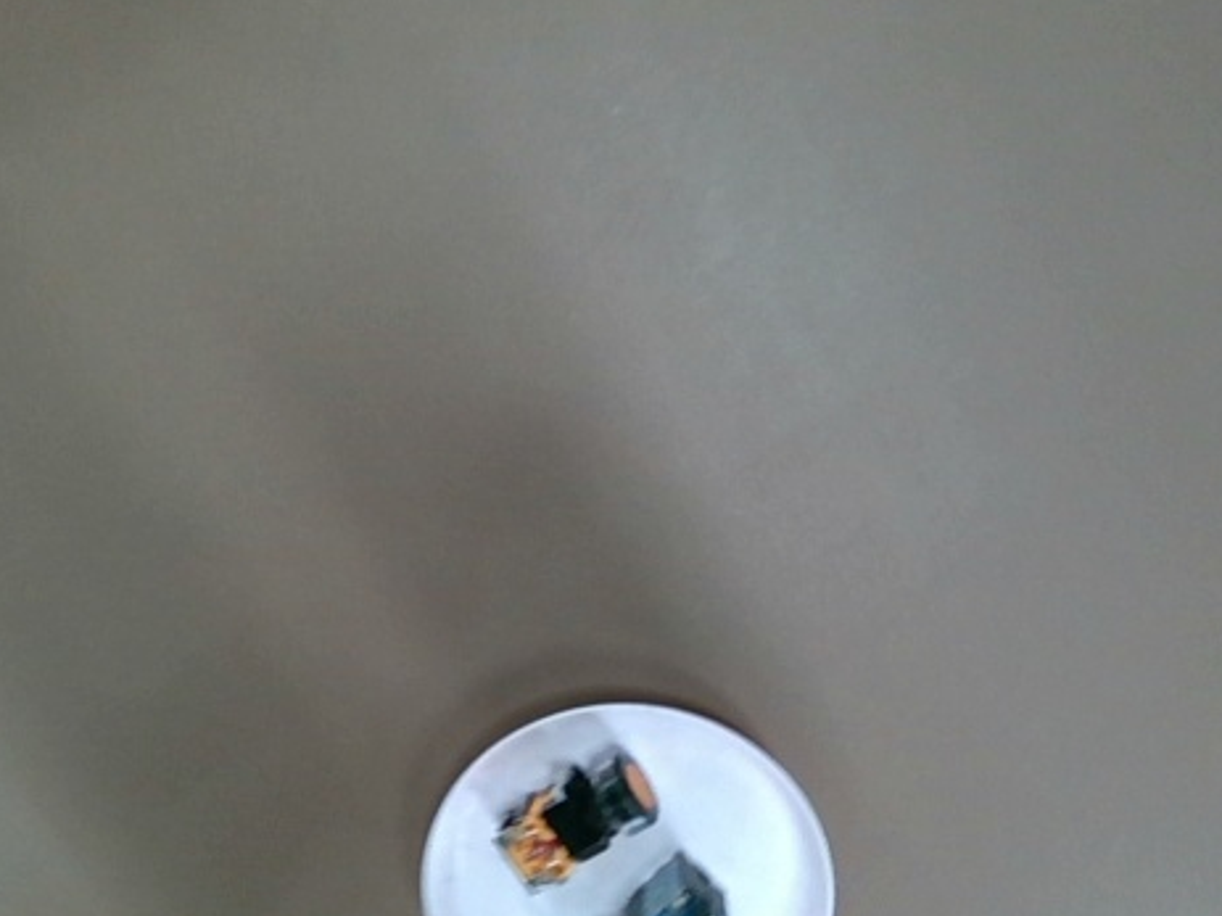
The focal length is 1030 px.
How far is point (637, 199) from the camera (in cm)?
41.1
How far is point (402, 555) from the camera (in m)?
0.453
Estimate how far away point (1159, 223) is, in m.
0.399
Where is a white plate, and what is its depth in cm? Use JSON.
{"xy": [737, 814], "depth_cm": 46.3}
